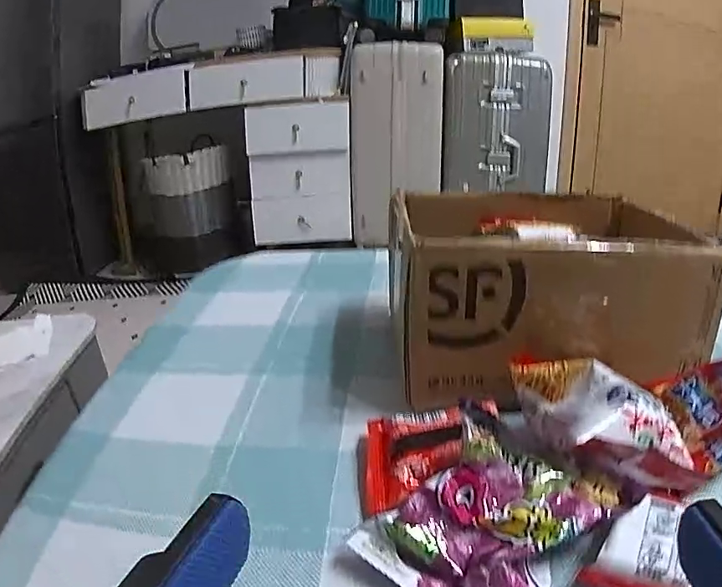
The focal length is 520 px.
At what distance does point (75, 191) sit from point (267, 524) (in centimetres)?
236.2

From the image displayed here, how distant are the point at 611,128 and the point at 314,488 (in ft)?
9.285

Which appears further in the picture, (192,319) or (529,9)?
(529,9)

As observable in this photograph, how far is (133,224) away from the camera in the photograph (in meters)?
2.352

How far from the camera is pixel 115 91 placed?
192.5 cm

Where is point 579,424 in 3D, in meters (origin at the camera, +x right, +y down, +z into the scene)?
(0.108, 0.065, 0.234)

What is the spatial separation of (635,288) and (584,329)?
4.3 cm

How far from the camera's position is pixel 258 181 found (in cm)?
206.4

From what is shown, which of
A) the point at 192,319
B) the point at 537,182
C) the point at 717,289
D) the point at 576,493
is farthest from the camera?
the point at 537,182

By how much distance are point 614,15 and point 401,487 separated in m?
2.895

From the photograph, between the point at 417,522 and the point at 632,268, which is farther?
the point at 632,268

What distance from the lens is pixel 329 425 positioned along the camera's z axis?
1.107 feet

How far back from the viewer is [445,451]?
0.261 meters

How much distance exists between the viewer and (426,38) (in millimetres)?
1842

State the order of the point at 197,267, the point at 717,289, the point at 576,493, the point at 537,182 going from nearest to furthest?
the point at 576,493
the point at 717,289
the point at 537,182
the point at 197,267

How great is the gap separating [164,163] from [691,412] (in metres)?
2.158

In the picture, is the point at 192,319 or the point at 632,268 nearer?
the point at 632,268

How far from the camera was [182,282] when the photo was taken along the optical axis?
2153mm

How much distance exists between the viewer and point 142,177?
218.1cm

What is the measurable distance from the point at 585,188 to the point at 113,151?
2462mm

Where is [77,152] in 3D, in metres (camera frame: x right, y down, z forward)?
(-1.359, -0.685, 2.111)

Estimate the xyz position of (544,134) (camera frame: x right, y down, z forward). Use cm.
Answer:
(67.9, -63.3, 184.1)

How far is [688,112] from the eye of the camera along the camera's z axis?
8.035 feet
